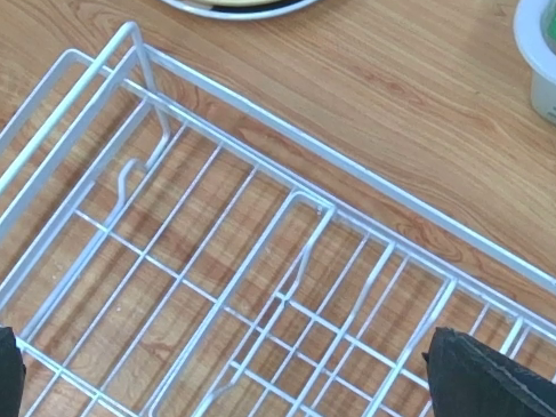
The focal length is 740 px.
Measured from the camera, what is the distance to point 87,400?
452 millimetres

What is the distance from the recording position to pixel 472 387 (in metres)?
0.123

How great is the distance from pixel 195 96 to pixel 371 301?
0.186 metres

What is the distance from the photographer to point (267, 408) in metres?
0.452

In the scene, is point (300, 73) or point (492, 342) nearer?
point (492, 342)

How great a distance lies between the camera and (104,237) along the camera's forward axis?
484 millimetres

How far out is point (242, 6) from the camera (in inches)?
20.43

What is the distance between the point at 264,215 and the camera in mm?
493

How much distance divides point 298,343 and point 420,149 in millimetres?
157

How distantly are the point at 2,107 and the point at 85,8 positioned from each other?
9.5 cm

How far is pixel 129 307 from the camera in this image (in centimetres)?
47.0

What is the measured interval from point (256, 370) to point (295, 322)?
0.129 feet

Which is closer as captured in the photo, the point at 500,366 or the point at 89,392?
the point at 500,366

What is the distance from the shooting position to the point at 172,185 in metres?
0.498

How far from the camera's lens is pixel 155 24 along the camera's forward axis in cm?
53.6

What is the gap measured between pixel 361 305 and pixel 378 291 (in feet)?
0.049

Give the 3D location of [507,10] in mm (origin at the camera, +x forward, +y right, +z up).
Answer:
(543, 161, 138)

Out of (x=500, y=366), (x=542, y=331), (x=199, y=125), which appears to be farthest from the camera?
(x=199, y=125)

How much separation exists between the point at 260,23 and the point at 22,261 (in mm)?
237

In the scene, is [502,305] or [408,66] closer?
[502,305]

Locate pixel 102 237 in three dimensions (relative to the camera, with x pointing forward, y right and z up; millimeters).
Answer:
(484, -118, -19)

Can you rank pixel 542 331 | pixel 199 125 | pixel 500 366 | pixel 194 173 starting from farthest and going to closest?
1. pixel 194 173
2. pixel 199 125
3. pixel 542 331
4. pixel 500 366

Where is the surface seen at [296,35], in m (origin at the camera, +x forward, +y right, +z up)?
(0.535, 0.012, 0.121)
